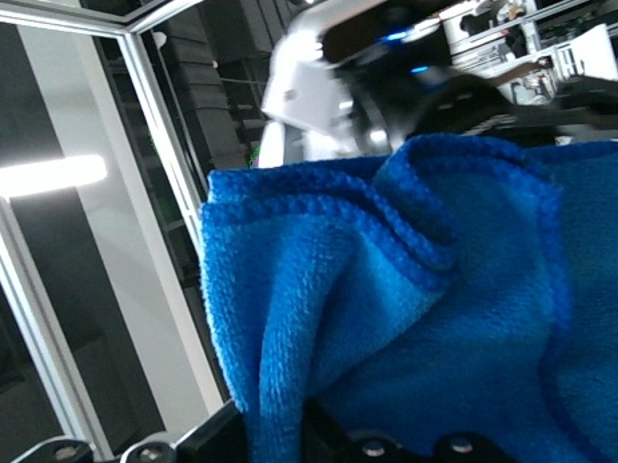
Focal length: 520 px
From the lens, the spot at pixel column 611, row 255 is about 12.8 cm away.
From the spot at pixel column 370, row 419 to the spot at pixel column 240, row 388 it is 3.2 cm.
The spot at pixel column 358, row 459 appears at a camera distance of 10.0 cm.
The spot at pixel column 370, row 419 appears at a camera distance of 12.3 cm.
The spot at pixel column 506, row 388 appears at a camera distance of 12.3 cm.
